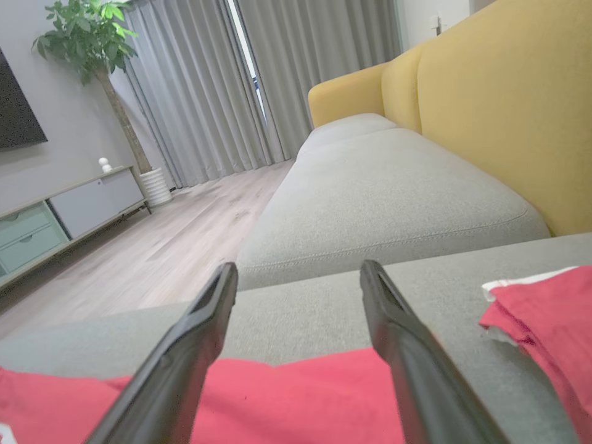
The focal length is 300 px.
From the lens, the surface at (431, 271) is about 13.1 inches away.
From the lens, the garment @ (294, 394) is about 7.4 inches away.
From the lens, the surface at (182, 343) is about 2.9 inches away.
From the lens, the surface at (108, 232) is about 108.0 inches away.
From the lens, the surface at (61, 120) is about 103.4 inches away.
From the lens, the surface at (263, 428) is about 6.9 inches away.
